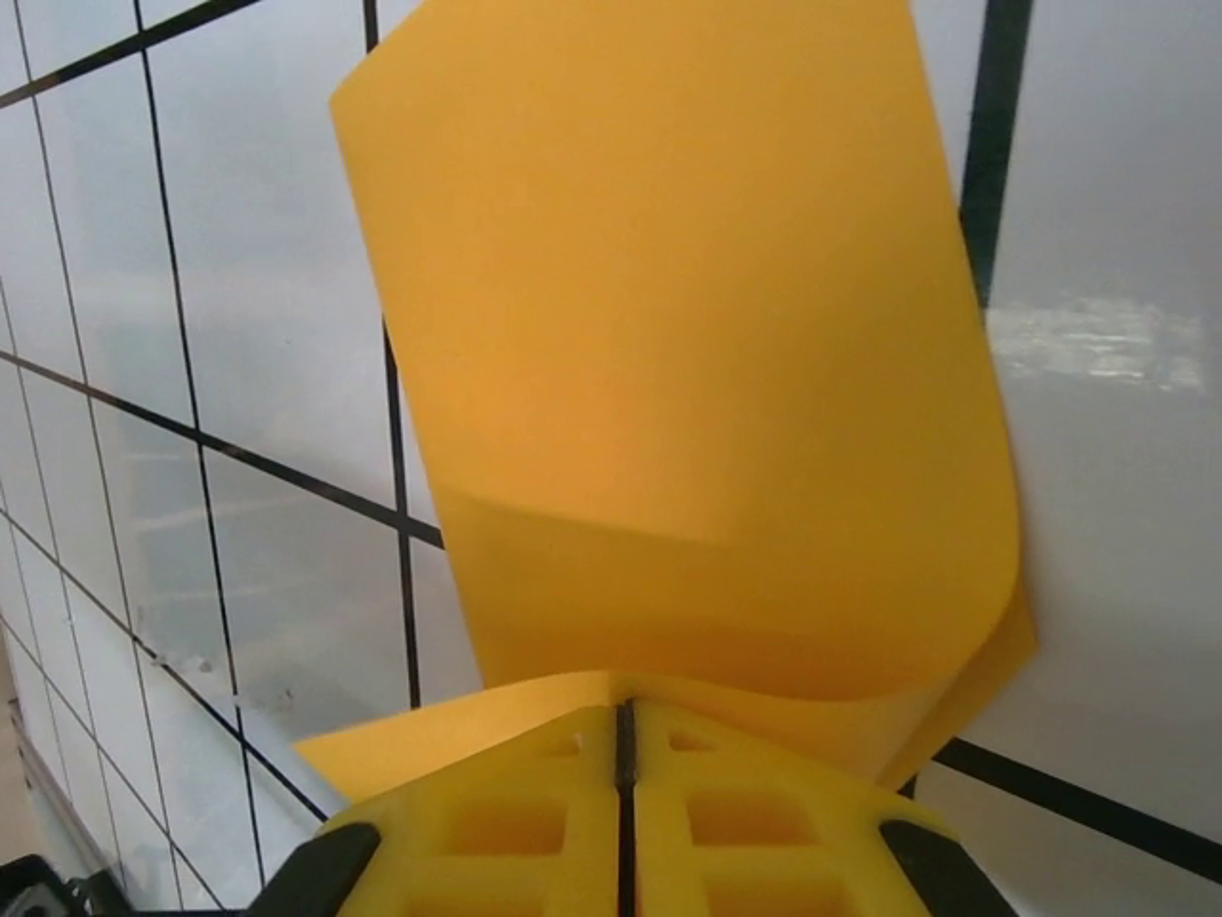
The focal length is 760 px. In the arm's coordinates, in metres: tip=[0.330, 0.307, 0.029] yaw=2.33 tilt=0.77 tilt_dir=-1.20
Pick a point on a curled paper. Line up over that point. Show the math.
Curled paper: at (688, 344)
Going straight down, the gripper lands at: (704, 694)
Error right in the picture ≈ -0.001 m
Error up in the picture ≈ 0.048 m
Picture right, in the arm's axes = (cos(yaw), sin(yaw)) = (cos(2.33), sin(2.33)) = (-0.688, 0.725)
Picture up, in the arm's axes = (-sin(yaw), cos(yaw)) = (-0.725, -0.688)
Move = error right × picture right + error up × picture up = -0.001 × (-0.688, 0.725) + 0.048 × (-0.725, -0.688) = (-0.034, -0.034) m
Goal = tip + move = (0.330, 0.307) + (-0.034, -0.034) = (0.296, 0.273) m
Length of the move = √((-0.034)² + (-0.034)²) = 0.048 m
Lined up to begin with (within 0.02 m)? 0.048 ≥ 0.02, so no
